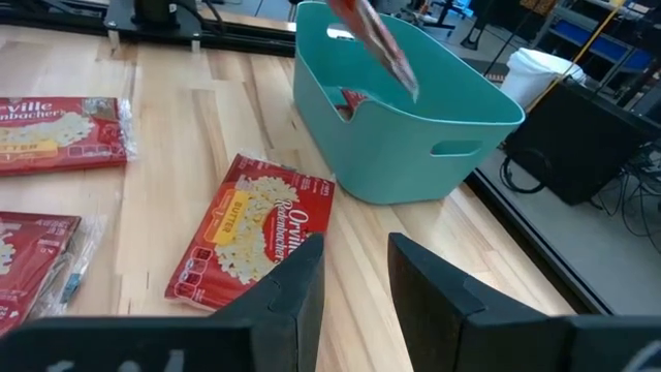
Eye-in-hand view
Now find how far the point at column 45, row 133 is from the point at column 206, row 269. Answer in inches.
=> 8.0 in
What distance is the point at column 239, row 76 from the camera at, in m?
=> 0.486 m
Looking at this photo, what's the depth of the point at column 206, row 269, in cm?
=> 24.2 cm
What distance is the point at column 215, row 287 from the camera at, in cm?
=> 23.4 cm
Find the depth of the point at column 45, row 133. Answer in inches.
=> 11.7 in
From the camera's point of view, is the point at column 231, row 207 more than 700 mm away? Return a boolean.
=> False
